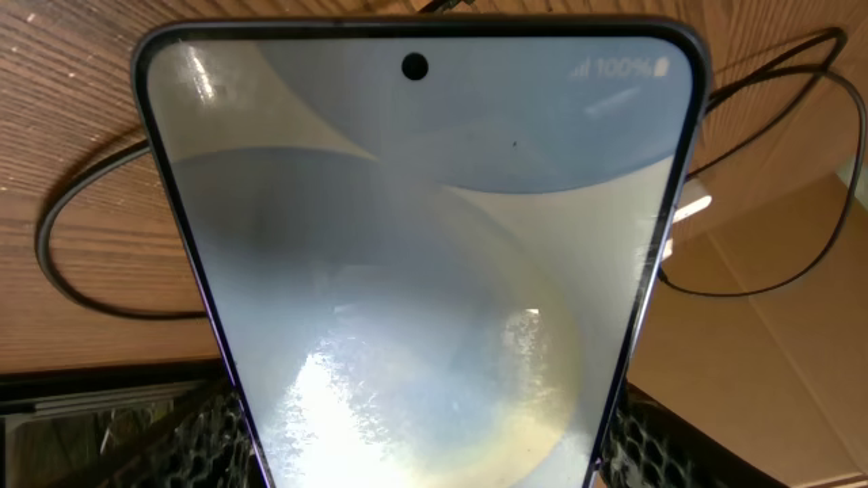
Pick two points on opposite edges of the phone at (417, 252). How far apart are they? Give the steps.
Physical size ≈ 7.3 cm
Endpoints: (189, 252), (661, 252)
Size in the image = 661 − 189 = 472 px
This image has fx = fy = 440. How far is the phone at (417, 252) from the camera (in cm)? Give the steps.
Distance from the camera = focal length × physical size ÷ size in the image = 440 × 7.3 ÷ 472 = 6.8 cm
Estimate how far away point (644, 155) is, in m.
0.060
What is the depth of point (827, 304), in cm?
71.4
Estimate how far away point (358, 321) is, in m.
0.075
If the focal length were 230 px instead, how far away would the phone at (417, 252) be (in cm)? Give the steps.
Distance from the camera = focal length × physical size ÷ size in the image = 230 × 7.3 ÷ 472 = 3.6 cm
